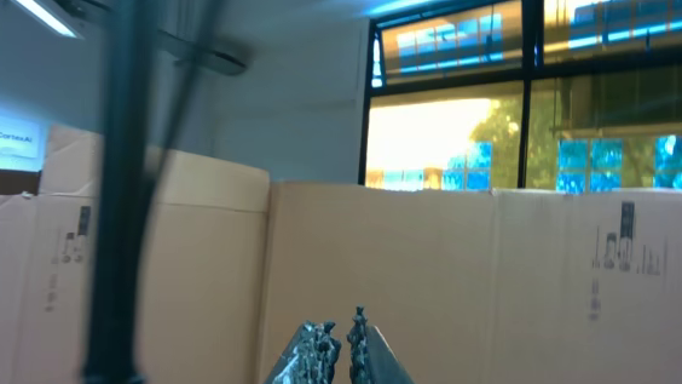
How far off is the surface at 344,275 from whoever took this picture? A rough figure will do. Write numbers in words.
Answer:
one hundred seven centimetres
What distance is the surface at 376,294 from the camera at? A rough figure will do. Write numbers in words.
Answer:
one hundred centimetres
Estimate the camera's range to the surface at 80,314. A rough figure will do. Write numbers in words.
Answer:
eighty-eight centimetres
